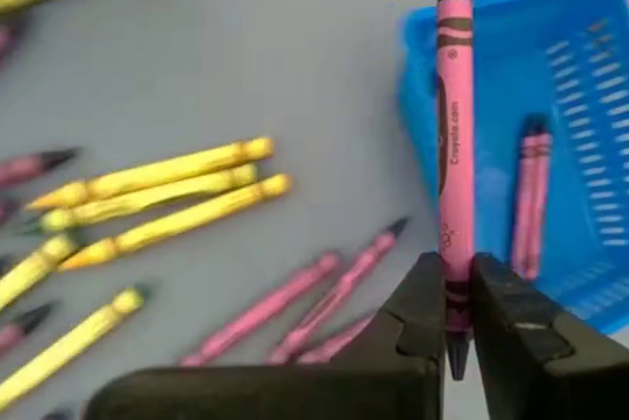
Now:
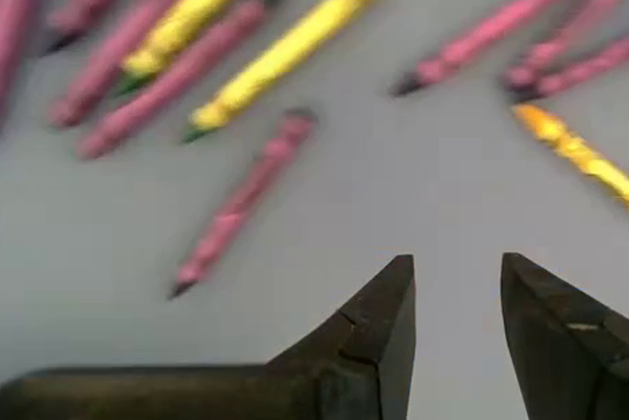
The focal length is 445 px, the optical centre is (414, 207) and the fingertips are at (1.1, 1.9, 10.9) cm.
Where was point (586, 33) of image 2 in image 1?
[331, 318]
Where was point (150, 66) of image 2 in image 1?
out of view
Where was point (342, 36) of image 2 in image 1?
[93, 349]
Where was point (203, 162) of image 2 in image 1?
out of view
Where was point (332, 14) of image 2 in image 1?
[90, 329]
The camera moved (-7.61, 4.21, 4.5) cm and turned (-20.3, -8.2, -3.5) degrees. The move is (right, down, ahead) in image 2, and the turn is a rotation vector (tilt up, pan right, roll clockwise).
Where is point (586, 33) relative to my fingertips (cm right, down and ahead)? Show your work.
Same point in image 1: (331, 318)
Lens distortion: small
Without the rotation = (331, 318) rotated by (20.3, 8.2, 3.5) degrees = (396, 154)
Parallax in x = 396 - 586 = -190 px
Pixels from centre = 396 - 414 = -18 px
Depth = (focal length * move right - pixels from centre * move ahead) / parallax = (445 * (-7.61) - (-18) * 4.5) / (-190) = (-3386.45 - (-81)) / (-190) = -3305.45 / (-190) = 17.4 cm
Right of the camera = (x - centre x) * depth / focal length = (586 - 414) * 17.4 / 445 = 6.7 cm
Down from the camera = (y - centre y) * depth / focal length = (33 - 207) * 17.4 / 445 = -6.8 cm
Offset = (right, down, depth) - fingertips = (6.7, -6.8, 17.4) - (1.1, 1.9, 10.9) = (5.6, -8.7, 6.5) cm
Would closing now pinch that exact spot? no
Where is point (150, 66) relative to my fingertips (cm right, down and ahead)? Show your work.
Same point in image 1: out of view, so can't triangulate
Estimated depth ~ 14.7 cm
Right of the camera = (x - centre x) * depth / focal length = (150 - 414) * 14.7 / 445 = -8.7 cm
Down from the camera = (y - centre y) * depth / focal length = (66 - 207) * 14.7 / 445 = -4.7 cm
Offset = (right, down, depth) - fingertips = (-8.7, -4.7, 14.7) - (1.1, 1.9, 10.9) = (-9.8, -6.6, 3.8) cm
Would closing now pinch that exact spot? no
